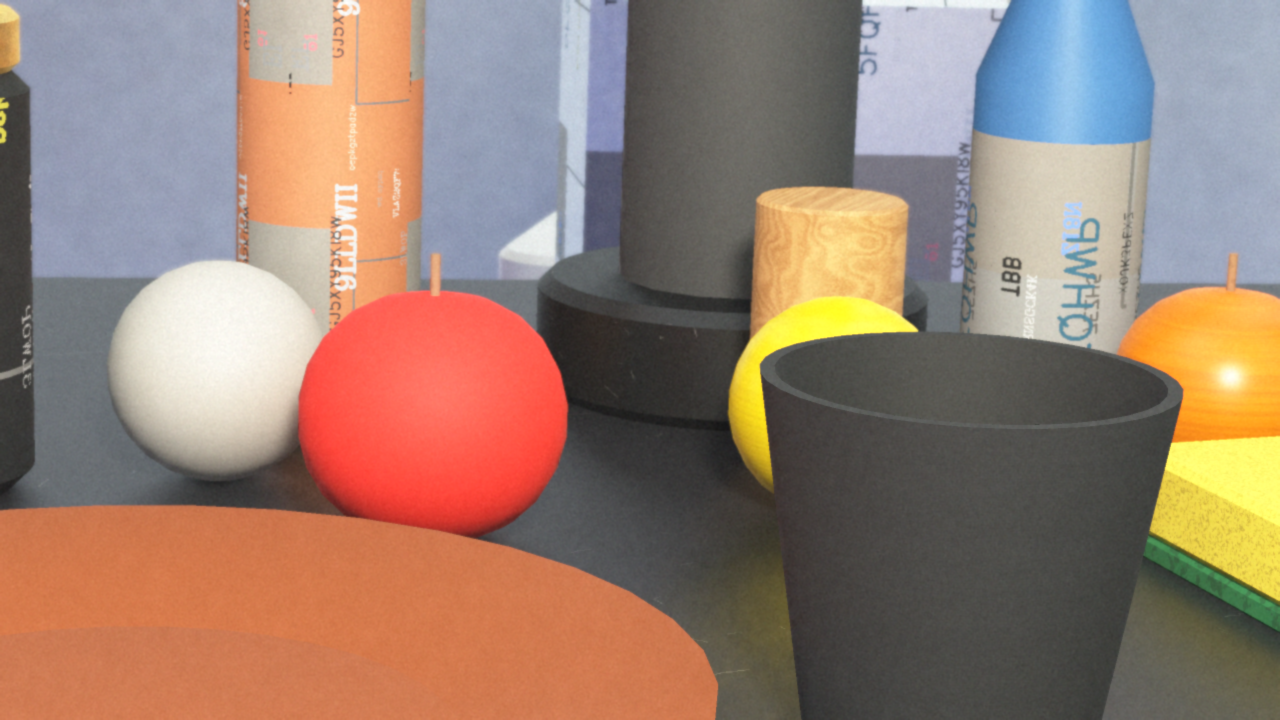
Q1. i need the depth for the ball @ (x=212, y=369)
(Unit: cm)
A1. 71.6

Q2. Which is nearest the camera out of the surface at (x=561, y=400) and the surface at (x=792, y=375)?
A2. surface at (x=792, y=375)

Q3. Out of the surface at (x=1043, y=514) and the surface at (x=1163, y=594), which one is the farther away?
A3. surface at (x=1163, y=594)

